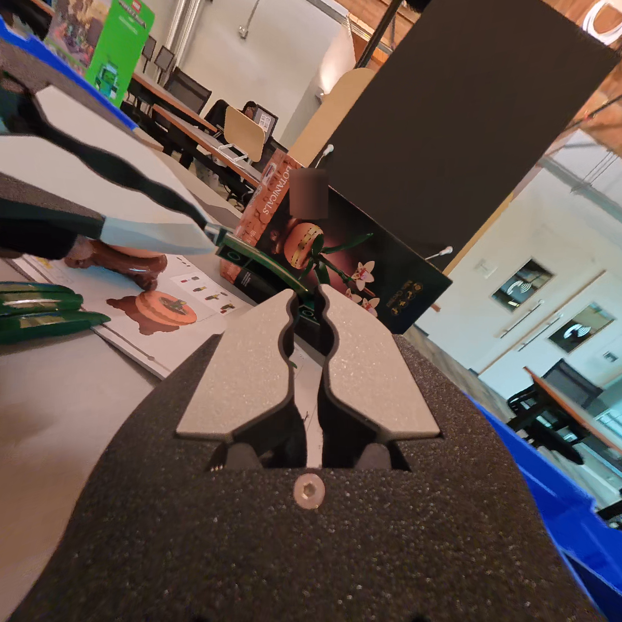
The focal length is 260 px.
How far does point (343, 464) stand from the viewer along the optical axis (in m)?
0.231

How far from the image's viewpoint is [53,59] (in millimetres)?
359

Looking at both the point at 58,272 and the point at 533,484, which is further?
the point at 533,484

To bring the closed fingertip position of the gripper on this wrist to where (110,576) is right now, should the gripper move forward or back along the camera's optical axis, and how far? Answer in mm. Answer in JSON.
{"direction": "back", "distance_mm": 104}

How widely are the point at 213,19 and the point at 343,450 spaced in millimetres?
6455

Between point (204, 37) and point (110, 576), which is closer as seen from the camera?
point (110, 576)

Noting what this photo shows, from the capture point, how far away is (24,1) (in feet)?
7.757

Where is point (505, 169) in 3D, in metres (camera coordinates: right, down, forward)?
(0.301, -0.220, 0.405)

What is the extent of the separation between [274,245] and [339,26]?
215.08 inches

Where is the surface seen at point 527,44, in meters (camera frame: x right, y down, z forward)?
(0.330, -0.406, 0.397)

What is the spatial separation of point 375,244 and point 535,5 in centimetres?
46.7

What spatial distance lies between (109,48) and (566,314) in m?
5.690

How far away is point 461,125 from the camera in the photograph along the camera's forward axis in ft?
1.334

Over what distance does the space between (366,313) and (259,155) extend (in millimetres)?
2120

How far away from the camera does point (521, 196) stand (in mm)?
3836

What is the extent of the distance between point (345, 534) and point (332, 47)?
578.0 cm

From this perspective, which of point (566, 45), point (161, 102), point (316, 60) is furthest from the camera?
point (316, 60)

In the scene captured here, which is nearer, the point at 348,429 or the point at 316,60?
the point at 348,429

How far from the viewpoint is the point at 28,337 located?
0.167 m

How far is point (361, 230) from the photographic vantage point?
32.7 cm

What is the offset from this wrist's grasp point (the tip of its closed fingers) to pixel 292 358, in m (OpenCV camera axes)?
(-0.023, 0.071, 0.189)

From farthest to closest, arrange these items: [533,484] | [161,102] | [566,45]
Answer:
[161,102]
[566,45]
[533,484]

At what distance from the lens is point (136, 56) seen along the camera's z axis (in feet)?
2.251

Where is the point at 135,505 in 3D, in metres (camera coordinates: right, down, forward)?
(-0.034, 0.038, 0.051)

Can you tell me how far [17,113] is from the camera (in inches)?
4.50

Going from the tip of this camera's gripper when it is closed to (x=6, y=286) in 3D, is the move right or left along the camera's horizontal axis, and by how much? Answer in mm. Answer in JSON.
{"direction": "left", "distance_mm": 201}

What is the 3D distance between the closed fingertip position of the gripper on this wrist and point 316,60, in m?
5.538
